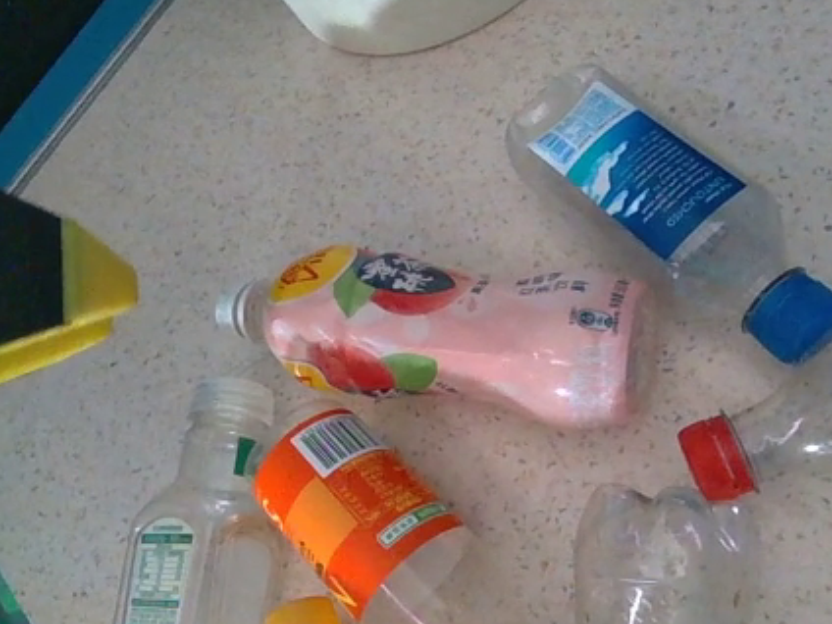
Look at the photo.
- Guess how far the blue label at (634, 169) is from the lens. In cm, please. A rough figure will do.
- Roughly 30 cm from the viewpoint.
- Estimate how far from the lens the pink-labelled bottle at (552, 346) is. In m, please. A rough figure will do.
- About 0.29 m from the camera.
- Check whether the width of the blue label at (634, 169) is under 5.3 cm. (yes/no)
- Yes.
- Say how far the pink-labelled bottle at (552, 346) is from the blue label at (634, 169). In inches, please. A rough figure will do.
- roughly 3 in
